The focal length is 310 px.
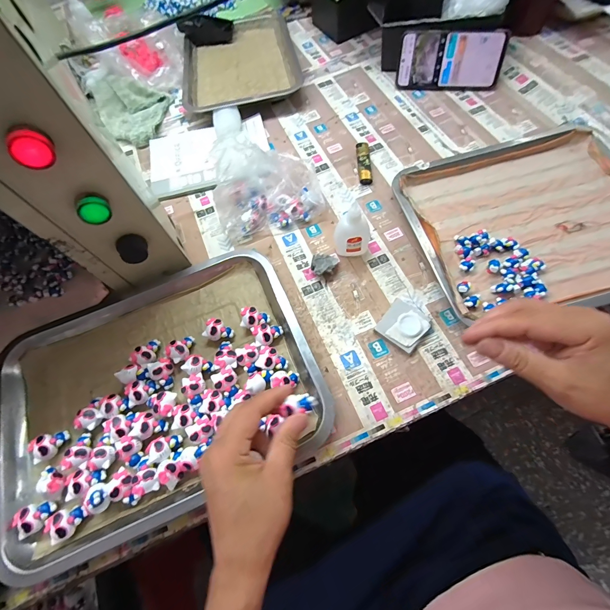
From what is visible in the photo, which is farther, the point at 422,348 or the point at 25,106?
the point at 422,348

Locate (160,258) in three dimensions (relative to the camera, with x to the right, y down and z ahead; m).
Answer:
(-0.182, -0.059, 0.394)

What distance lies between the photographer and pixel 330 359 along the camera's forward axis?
0.36m

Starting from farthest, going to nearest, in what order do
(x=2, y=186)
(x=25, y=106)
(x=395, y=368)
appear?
(x=395, y=368) > (x=2, y=186) > (x=25, y=106)

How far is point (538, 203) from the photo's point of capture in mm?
424

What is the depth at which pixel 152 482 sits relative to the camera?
30.2 centimetres

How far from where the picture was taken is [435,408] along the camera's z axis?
1.090 feet

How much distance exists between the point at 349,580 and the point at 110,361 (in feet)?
1.23

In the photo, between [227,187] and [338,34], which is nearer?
[227,187]

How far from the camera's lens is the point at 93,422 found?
0.34 meters

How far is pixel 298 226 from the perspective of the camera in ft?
1.47

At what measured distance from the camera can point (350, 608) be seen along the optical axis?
1.106 ft

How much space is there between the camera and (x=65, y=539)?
0.986 feet

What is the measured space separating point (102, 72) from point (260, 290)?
0.56 meters

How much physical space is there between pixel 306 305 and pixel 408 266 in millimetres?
144

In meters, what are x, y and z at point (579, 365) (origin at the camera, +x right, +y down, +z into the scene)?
(0.193, 0.043, 0.219)

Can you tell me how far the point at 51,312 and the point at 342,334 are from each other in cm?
37.5

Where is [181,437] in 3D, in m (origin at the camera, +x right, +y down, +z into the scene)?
(-0.131, 0.141, 0.330)

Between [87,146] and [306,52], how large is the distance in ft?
1.77

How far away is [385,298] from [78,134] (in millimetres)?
340

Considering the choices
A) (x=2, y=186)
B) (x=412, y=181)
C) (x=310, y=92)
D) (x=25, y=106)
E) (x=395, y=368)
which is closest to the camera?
(x=25, y=106)

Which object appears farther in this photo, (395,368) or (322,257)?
(322,257)

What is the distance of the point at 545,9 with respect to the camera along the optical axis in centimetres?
49.2
